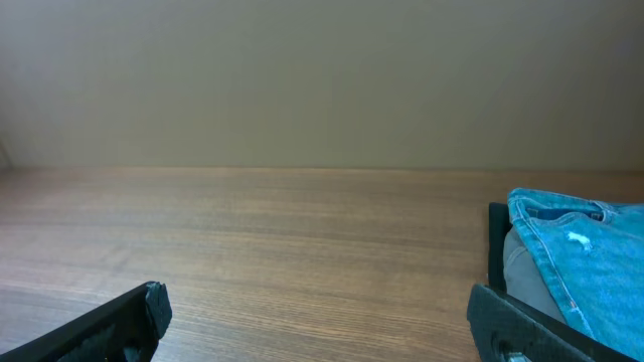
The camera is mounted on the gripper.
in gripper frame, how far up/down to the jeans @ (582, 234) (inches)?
Go 4.7 in down.
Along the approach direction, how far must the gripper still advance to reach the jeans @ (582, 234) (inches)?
8.3 in more.
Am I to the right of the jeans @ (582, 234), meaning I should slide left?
no
